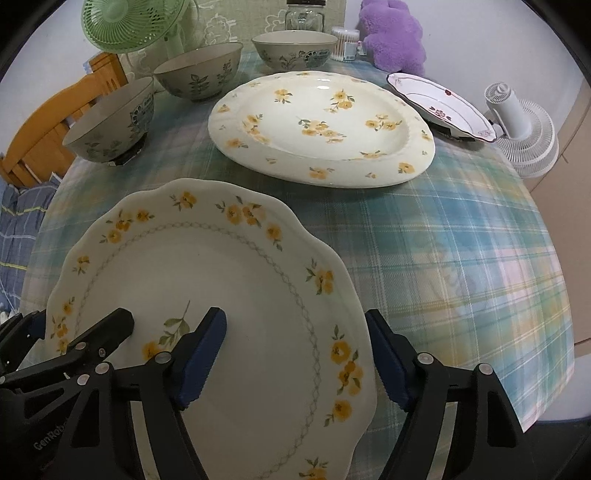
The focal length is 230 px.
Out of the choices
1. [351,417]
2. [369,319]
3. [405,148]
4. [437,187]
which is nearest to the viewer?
[351,417]

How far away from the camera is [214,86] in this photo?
8.50 inches

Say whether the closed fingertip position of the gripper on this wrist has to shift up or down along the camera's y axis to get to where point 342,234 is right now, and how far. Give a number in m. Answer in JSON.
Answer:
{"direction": "up", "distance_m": 0.049}

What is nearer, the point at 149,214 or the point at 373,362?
the point at 373,362

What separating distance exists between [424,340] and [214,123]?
22.6 cm

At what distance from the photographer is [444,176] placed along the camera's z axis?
0.598ft

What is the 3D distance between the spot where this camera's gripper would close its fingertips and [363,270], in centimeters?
5.1

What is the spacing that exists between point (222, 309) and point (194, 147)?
0.550 feet

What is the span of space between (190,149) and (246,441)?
24.3 centimetres

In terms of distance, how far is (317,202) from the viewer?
163 mm

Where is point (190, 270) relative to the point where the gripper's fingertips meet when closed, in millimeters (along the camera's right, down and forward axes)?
(-65, -26, 1)

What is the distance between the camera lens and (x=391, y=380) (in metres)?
0.071

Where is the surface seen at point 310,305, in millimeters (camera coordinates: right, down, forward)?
(8, 25, 109)

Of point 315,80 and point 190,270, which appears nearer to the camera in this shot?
point 190,270

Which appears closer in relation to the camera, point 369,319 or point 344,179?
point 369,319

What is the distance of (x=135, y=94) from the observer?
0.440ft

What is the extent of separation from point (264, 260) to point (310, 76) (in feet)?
0.767

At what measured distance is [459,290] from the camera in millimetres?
133

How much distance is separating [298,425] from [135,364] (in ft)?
0.346

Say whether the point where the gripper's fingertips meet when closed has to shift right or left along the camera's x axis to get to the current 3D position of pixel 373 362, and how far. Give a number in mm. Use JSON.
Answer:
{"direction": "right", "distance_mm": 32}

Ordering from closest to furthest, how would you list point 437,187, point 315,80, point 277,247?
point 277,247 → point 437,187 → point 315,80

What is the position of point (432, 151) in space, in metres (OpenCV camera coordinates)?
(0.116, -0.085, 0.152)

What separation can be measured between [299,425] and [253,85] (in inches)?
11.56

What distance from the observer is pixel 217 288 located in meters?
0.127

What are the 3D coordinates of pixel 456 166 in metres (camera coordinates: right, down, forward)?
(0.179, -0.095, 0.191)

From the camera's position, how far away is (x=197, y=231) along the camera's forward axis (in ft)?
0.438

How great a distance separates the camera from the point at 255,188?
0.168 m
